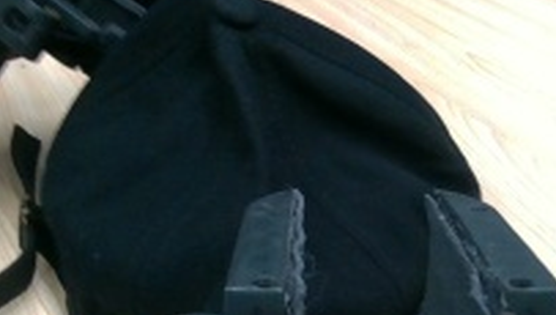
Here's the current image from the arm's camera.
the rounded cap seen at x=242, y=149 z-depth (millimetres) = 199
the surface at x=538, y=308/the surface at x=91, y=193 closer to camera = surface at x=538, y=308
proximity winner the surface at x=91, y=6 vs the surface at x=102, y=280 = surface at x=102, y=280
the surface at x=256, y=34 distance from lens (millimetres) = 214
